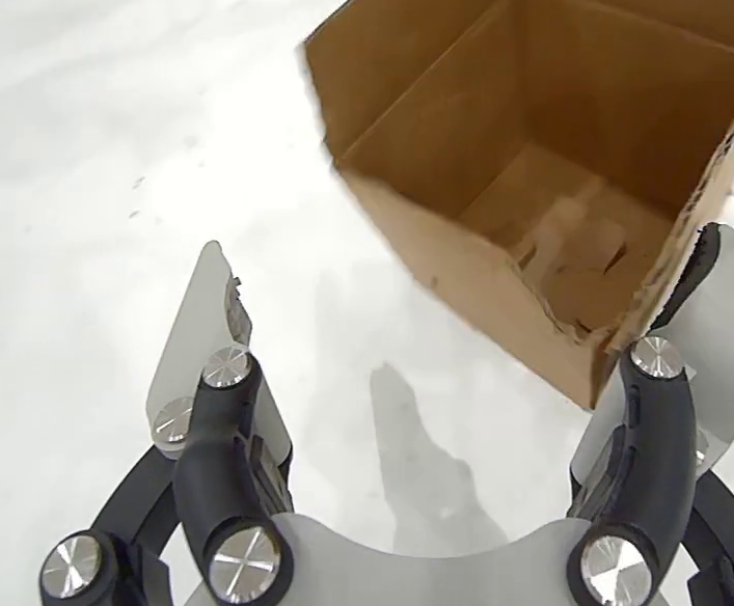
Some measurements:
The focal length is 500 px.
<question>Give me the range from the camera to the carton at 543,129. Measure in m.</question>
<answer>I'd estimate 0.183 meters.</answer>
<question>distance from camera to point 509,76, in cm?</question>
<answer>That's 16.4 centimeters.</answer>
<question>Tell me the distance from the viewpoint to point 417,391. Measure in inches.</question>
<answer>I'd estimate 7.4 inches.</answer>
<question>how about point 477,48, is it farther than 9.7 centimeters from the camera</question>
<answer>Yes.</answer>
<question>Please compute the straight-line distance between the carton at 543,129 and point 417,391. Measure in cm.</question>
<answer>I'd say 11.1 centimeters.</answer>
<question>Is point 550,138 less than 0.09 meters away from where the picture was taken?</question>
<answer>No.</answer>
